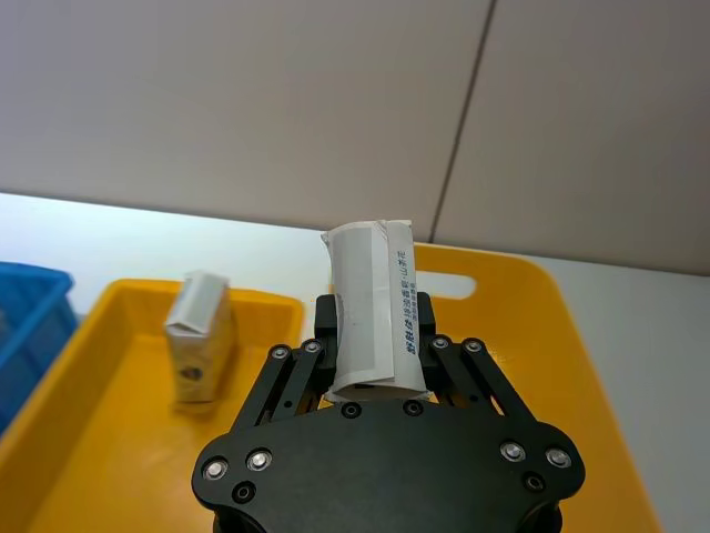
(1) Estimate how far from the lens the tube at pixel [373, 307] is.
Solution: ~154 mm
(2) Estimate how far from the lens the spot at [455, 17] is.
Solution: ~419 mm
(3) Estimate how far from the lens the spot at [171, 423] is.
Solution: ~371 mm
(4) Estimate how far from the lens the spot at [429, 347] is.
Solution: ~155 mm
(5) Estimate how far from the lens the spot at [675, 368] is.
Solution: ~498 mm
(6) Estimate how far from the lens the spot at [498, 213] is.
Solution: ~565 mm
